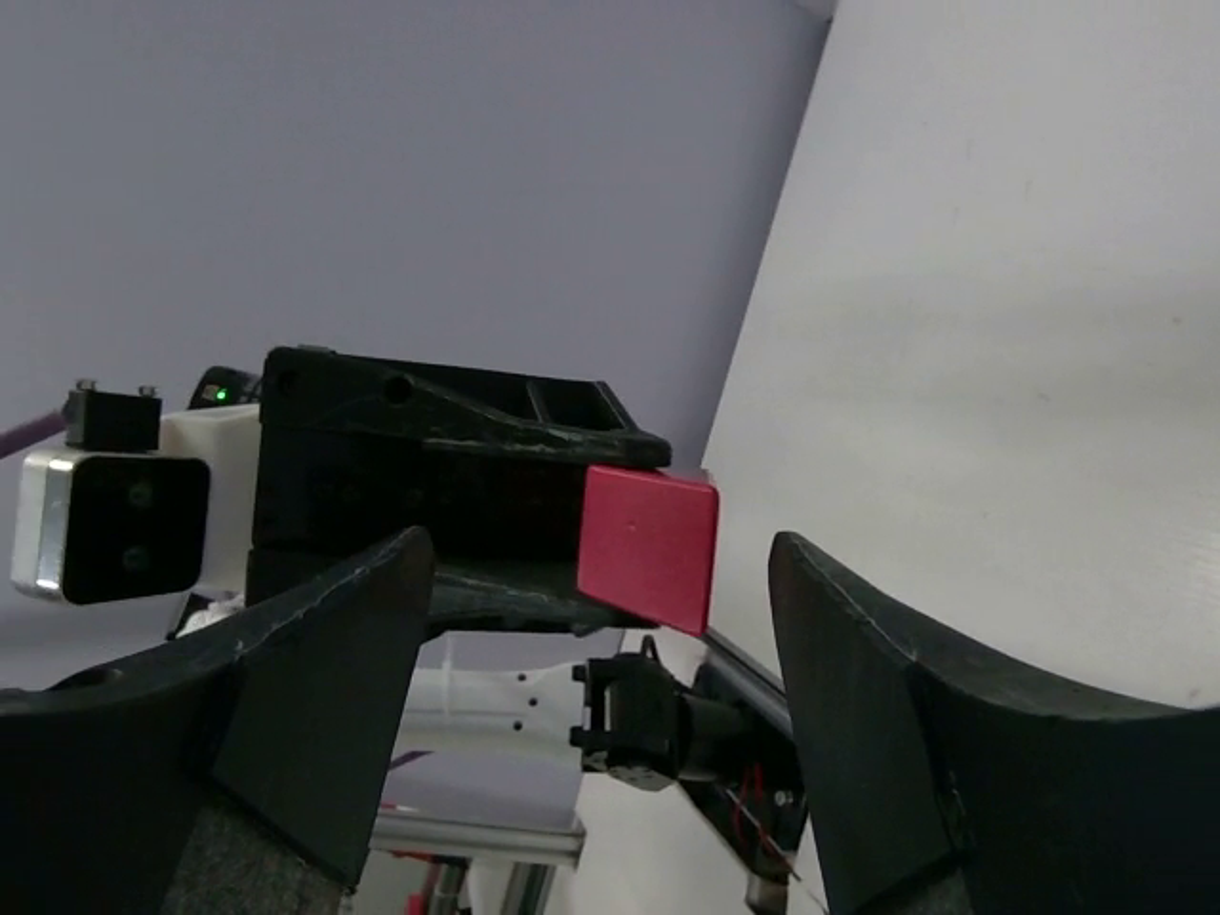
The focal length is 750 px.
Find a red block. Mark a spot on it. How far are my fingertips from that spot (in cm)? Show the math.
Where the fingertips would meet: at (597, 548), depth ≈ 14.9 cm
Red block: at (645, 561), depth ≈ 15.1 cm
Ahead = object depth - fingertip depth = 15.1 - 14.9 = 0.2 cm
Right of the fingertips ≈ 1.0 cm
Down from the fingertips ≈ 0.3 cm
Distance = √(ahead² + right² + down²) = √(0.2² + 1.0² + 0.3²) = 1.1 cm
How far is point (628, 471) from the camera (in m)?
0.160
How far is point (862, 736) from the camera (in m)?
0.088
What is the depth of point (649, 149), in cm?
83.5
